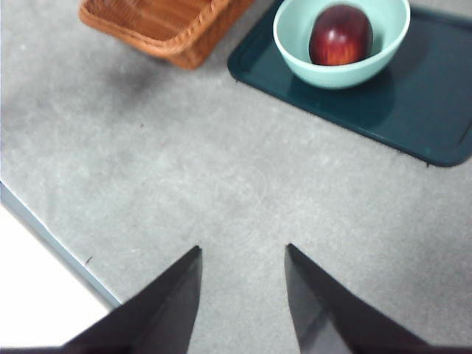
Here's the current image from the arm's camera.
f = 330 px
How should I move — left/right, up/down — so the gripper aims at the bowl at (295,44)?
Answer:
5 centimetres to the right / 7 centimetres up
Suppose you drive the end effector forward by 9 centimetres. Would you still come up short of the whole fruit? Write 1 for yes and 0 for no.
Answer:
1
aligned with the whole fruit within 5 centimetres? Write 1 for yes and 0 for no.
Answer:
0
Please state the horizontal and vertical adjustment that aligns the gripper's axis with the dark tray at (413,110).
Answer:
16 centimetres to the right / 2 centimetres up
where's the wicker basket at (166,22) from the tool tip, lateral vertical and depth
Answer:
10 centimetres to the left / 10 centimetres up / 38 centimetres forward
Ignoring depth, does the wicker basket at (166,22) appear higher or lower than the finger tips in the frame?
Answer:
higher
